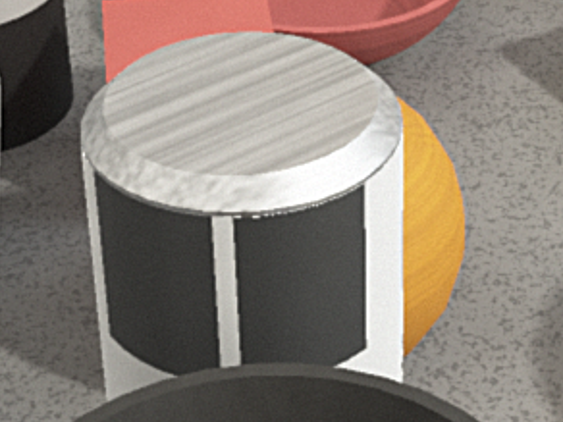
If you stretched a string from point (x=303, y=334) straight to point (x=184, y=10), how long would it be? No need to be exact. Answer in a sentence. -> My estimate is 9 inches.
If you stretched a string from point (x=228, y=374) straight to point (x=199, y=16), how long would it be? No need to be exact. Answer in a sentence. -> My estimate is 10 inches.
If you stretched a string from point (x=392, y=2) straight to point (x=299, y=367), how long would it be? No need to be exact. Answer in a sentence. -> My estimate is 13 inches.
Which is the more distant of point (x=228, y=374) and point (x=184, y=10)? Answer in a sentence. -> Point (x=184, y=10), it's more distant.
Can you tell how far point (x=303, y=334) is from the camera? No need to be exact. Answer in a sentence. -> Its depth is about 13 inches.
